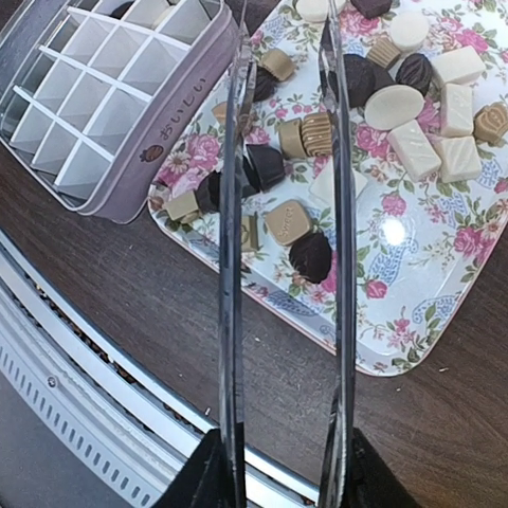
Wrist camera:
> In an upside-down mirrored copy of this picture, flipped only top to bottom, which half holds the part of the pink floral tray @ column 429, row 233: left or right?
Right
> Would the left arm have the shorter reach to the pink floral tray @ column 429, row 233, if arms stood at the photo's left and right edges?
No
